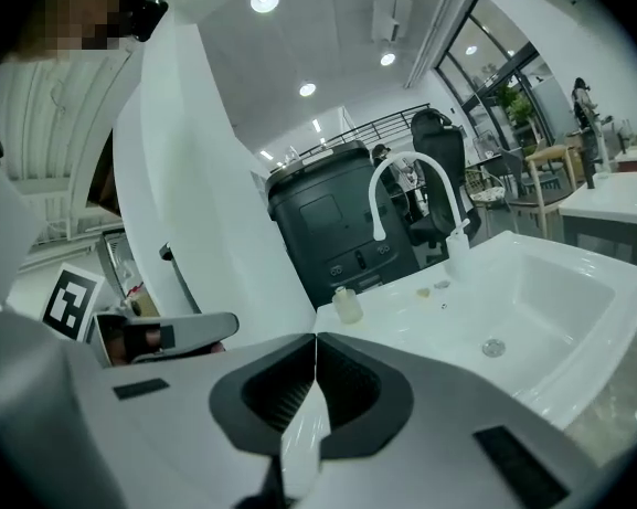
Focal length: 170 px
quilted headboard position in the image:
not in view
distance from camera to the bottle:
43.1 cm
